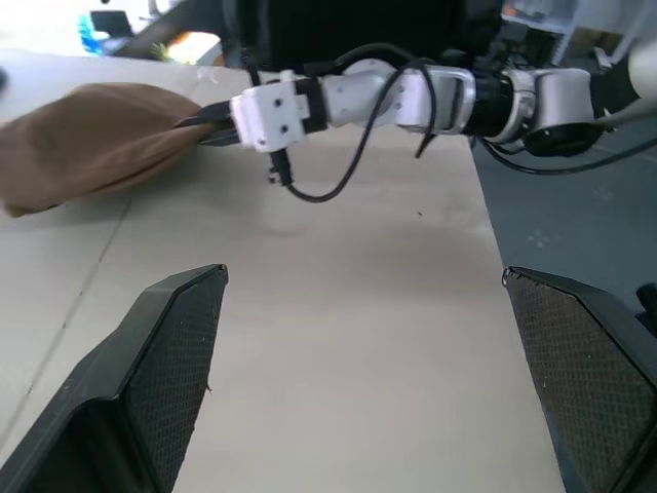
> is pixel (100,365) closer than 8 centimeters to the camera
yes
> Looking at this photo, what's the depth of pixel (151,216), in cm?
43.9 centimeters
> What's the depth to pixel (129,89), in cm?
45.2 centimeters
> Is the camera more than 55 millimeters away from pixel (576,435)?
yes
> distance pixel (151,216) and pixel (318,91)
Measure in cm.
23.0 centimeters
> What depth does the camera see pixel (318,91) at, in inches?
13.3 inches
